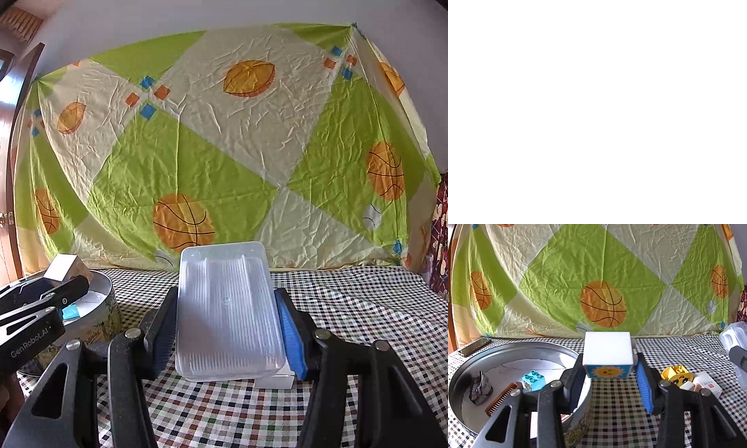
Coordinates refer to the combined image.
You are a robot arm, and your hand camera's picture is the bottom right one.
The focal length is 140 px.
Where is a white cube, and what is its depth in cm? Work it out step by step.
Pixel: (608, 348)
Edges: (583, 355), (633, 355)
Size in pixels = 633 - 583 = 50 px
Physical size ≈ 3.8 cm
Distance = focal length · physical size / size in pixels = 140 · 3.8 / 50 = 10.6 cm
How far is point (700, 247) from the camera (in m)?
0.448
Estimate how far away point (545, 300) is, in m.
0.436
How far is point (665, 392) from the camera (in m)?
0.069
